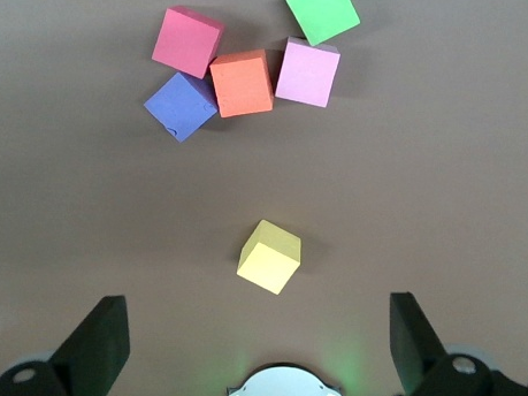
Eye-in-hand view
Question: Should the gripper head left in the camera's view if it wants to get sideways closer to the pink block at 188,42?
Answer: yes

Question: For 'the gripper does not have the pink block at 188,42 on its ___ side' to be inaccurate in the camera view, which word goes in the blank, right or left?
Answer: left

